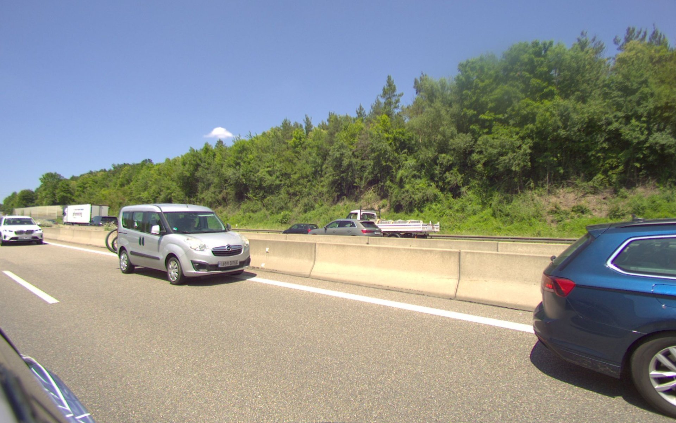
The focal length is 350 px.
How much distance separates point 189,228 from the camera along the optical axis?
960cm

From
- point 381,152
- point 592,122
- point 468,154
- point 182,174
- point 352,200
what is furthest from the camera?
point 182,174

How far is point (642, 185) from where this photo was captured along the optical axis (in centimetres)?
2747

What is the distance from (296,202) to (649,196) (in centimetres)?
3817

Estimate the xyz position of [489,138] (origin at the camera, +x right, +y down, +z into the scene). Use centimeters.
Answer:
(1506, -674, 3366)

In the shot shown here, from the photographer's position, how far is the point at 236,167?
6152cm

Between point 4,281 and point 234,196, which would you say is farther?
point 234,196

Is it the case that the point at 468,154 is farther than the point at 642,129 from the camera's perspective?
Yes

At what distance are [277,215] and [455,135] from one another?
26.7 m

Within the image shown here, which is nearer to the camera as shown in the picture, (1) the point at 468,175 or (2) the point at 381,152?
(1) the point at 468,175

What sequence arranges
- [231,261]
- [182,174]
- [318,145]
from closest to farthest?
[231,261]
[318,145]
[182,174]

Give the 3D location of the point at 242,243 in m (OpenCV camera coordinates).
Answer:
(-2.21, 0.80, 8.61)

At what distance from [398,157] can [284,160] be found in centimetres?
2025

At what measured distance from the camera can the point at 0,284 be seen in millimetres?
8062

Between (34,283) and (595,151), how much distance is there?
118 feet

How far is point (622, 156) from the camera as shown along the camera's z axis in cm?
2728

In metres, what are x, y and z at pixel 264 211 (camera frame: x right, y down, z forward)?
(-10.11, 0.18, 52.15)

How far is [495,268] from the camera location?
574cm

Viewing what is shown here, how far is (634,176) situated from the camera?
27.6 m

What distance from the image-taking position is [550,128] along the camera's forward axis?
29588 mm

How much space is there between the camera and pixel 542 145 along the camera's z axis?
31803 millimetres

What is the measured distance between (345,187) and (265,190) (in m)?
16.1

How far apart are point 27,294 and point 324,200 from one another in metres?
40.4
